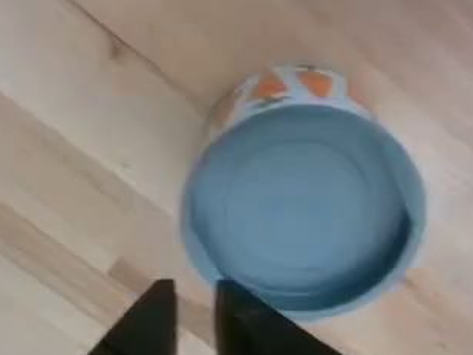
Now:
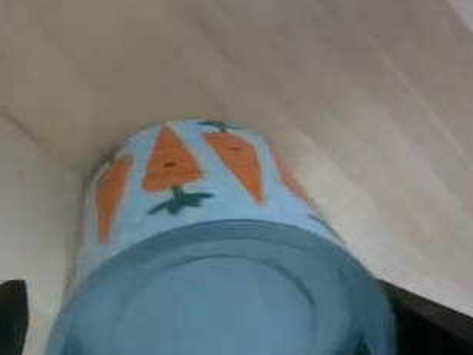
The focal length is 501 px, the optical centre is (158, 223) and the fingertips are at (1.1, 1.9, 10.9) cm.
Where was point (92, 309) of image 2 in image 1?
[207, 178]
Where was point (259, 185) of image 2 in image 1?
[325, 93]
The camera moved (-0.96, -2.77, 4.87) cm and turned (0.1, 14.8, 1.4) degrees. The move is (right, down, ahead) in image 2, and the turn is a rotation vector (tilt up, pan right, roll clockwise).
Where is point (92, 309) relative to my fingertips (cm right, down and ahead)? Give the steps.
In image 1: (207, 178)
Lens distortion: small
Without the rotation = (207, 178) rotated by (-0.1, -14.8, -1.4) degrees = (76, 179)
Disparity in y = 179 - 309 = -130 px
Pixels from centre = 179 - 223 = -44 px
Depth = (focal length × move down - pixels from centre × move ahead) / disparity = (501 × (-2.77) - (-44) × 4.87) / (-130) = (-1387.77 - (-214.28)) / (-130) = -1173.49 / (-130) = 9.0 cm
Right of the camera = (x - centre x) × depth / focal length = (92 - 158) × 9.0 / 501 = -1.2 cm
Down from the camera = (y - centre y) × depth / focal length = (309 - 223) × 9.0 / 501 = 1.5 cm
Offset = (right, down, depth) - fingertips = (-1.2, 1.5, 9.0) - (1.1, 1.9, 10.9) = (-2.3, -0.4, -1.9) cm
Would the fingertips close on that exact spot? maybe
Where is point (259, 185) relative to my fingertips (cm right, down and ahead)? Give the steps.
In image 1: (325, 93)
Lens distortion: small
Without the rotation = (325, 93) rotated by (-0.1, -14.8, -1.4) degrees = (187, 98)
Disparity in y = 98 - 185 = -87 px
Pixels from centre = 98 - 223 = -125 px
Depth = (focal length × move down - pixels from centre × move ahead) / disparity = (501 × (-2.77) - (-125) × 4.87) / (-87) = (-1387.77 - (-608.75)) / (-87) = -779.02 / (-87) = 9.0 cm
Right of the camera = (x - centre x) × depth / focal length = (259 - 158) × 9.0 / 501 = 1.8 cm
Down from the camera = (y - centre y) × depth / focal length = (185 - 223) × 9.0 / 501 = -0.7 cm
Offset = (right, down, depth) - fingertips = (1.8, -0.7, 9.0) - (1.1, 1.9, 10.9) = (0.7, -2.6, -1.9) cm
Would the fingertips close on that exact spot? no
